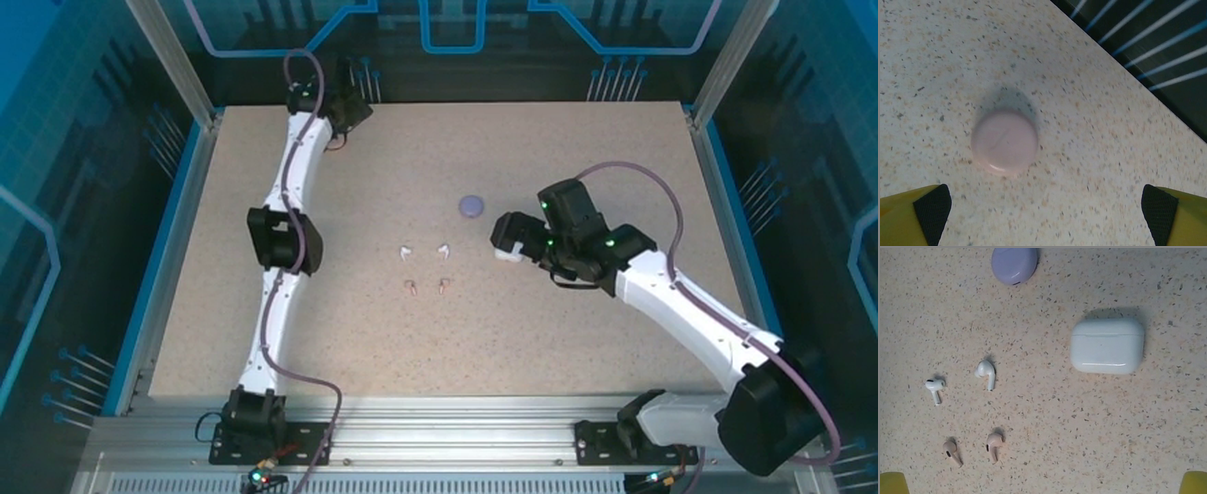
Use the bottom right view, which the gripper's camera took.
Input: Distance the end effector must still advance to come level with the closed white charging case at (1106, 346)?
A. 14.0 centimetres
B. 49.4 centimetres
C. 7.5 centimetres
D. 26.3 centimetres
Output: A.
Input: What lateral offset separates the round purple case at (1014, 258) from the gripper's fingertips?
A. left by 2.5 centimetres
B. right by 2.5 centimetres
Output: A.
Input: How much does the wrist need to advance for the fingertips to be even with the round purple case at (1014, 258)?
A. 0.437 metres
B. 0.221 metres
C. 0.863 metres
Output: B.
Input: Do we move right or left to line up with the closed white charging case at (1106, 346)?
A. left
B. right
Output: B.
